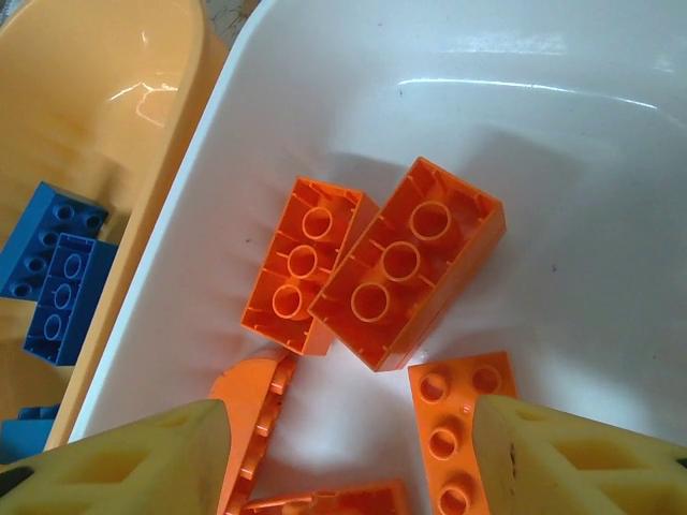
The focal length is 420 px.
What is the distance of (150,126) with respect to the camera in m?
0.246

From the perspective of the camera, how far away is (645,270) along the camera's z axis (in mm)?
131

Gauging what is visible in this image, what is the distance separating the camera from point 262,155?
159 mm

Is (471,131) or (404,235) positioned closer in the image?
(404,235)

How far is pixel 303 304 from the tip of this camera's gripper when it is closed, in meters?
0.064

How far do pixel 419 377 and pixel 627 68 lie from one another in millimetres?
116

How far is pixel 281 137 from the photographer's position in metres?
0.164

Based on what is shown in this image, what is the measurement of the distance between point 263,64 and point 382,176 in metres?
0.063

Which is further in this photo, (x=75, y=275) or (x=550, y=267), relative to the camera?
(x=75, y=275)

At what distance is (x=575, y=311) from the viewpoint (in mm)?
137

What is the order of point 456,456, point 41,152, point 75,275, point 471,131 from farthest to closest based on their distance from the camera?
point 41,152, point 75,275, point 471,131, point 456,456

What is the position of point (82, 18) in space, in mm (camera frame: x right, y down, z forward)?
(-137, -123, 214)

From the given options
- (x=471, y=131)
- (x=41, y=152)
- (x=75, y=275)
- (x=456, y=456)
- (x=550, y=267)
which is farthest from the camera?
(x=41, y=152)

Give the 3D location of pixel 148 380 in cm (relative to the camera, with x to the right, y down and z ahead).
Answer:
(-6.8, 4.3, 14.4)

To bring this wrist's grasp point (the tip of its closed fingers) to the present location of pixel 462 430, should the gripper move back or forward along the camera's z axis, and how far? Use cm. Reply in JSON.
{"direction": "forward", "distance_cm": 3.1}

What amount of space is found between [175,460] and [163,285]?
8.4cm

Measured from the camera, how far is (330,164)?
7.11 inches

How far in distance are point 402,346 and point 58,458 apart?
9.0 centimetres

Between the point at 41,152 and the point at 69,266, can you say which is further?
the point at 41,152

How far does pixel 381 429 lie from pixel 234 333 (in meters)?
0.069

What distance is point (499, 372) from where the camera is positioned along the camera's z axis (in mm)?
124

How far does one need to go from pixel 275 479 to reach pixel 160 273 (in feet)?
0.309

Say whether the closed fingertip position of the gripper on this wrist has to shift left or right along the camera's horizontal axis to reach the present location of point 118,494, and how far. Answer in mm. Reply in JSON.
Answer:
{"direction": "left", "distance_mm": 33}

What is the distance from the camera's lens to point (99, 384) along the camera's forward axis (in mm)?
131

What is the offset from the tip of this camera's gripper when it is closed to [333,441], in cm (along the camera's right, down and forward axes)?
(-0.6, 3.5, 6.7)

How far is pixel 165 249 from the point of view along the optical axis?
137 millimetres

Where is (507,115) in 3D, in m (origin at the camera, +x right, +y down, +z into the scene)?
(0.061, -0.054, 0.159)
